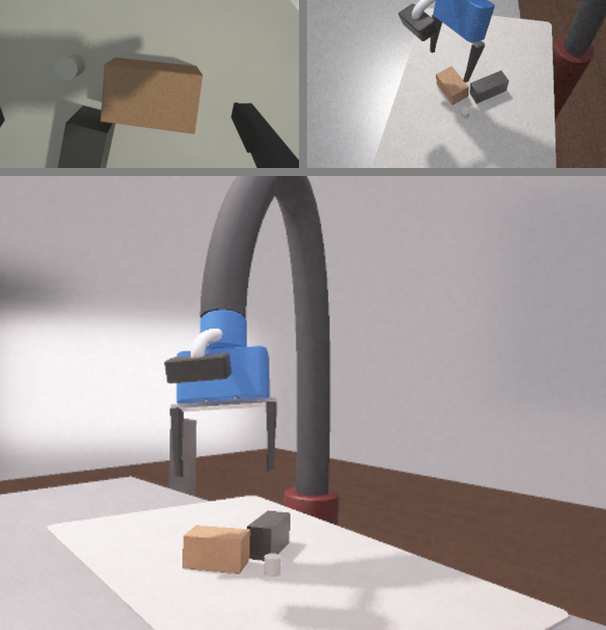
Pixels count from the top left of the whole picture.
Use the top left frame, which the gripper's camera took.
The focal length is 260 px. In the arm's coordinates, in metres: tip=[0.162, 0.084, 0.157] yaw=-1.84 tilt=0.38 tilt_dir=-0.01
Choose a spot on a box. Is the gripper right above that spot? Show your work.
Box: pixel (151, 94)
Going straight down, the gripper lands at: (136, 76)
Gap right in the image ≈ 0.010 m
Gap up in the image ≈ -0.013 m
Image right, in the arm's axes = (cos(yaw), sin(yaw)) = (cos(-1.84), sin(-1.84)) = (-0.266, -0.964)
Image up, in the arm's axes = (-sin(yaw), cos(yaw)) = (0.964, -0.266)
Move = gap right * image right + gap up * image up = 0.010 * (-0.266, -0.964) + (-0.013) * (0.964, -0.266) = (-0.015, -0.006) m
Target = tip + move = (0.162, 0.084) + (-0.015, -0.006) = (0.147, 0.078) m
Distance to move = sqrt((-0.015)^2 + (-0.006)^2) = 0.016 m
Lined up (within 0.02 m)? 0.016 < 0.02, so yes
